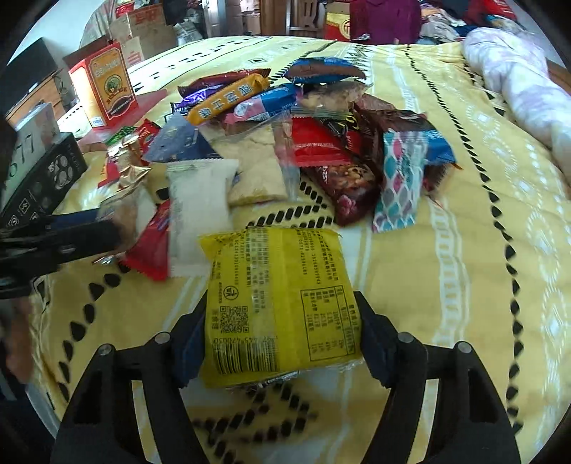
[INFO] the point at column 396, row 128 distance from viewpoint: 0.118 m.
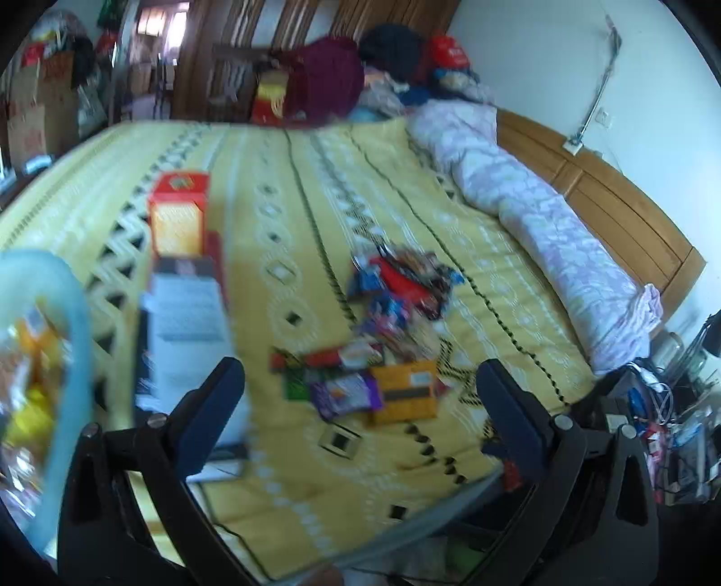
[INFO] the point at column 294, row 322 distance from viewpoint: 0.388 m.
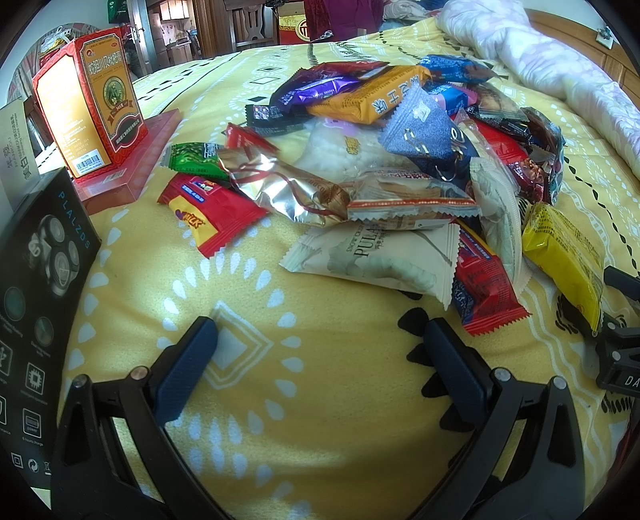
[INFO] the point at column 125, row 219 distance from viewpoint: 0.140 m.
